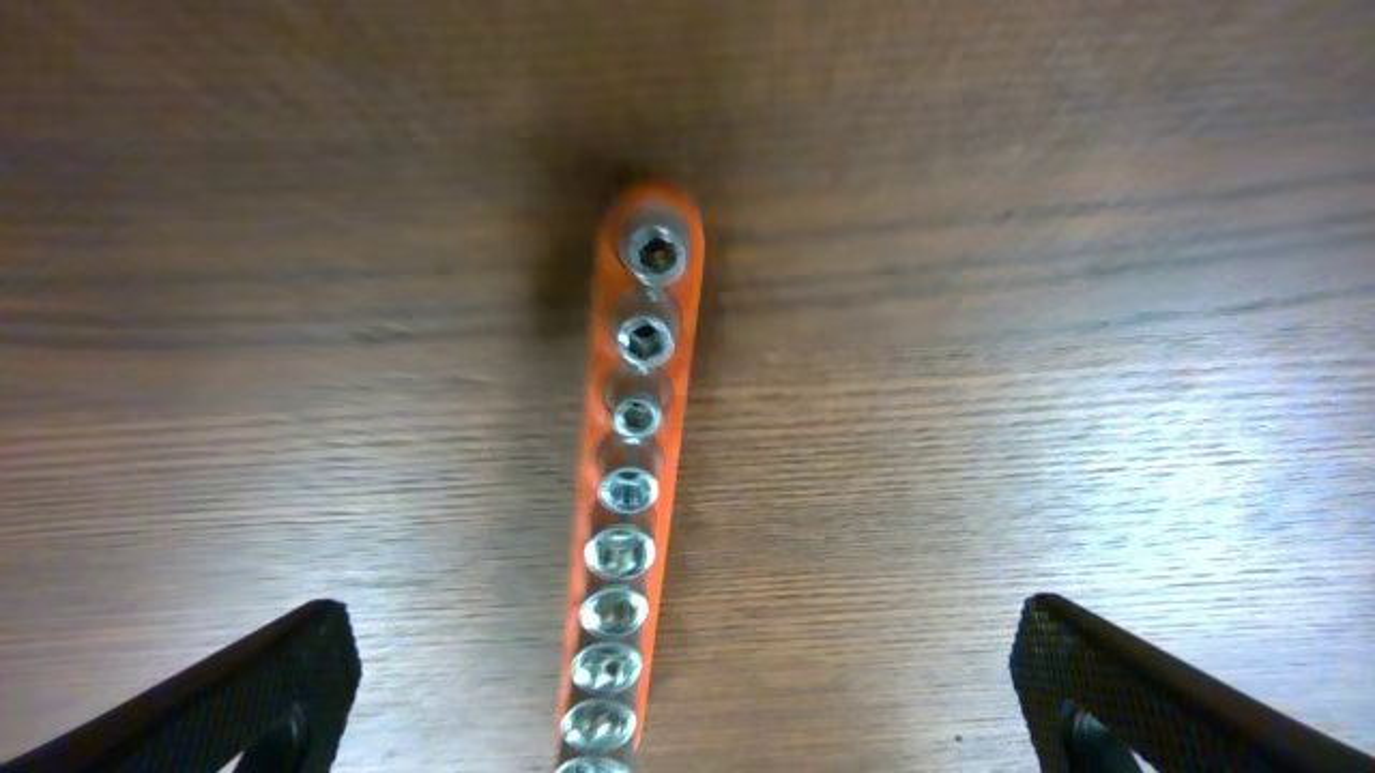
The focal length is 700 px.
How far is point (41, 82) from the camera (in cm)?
10.2
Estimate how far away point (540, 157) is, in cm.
10.8
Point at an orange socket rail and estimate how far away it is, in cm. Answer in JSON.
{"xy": [652, 239], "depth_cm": 9.8}
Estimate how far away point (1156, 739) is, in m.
0.068
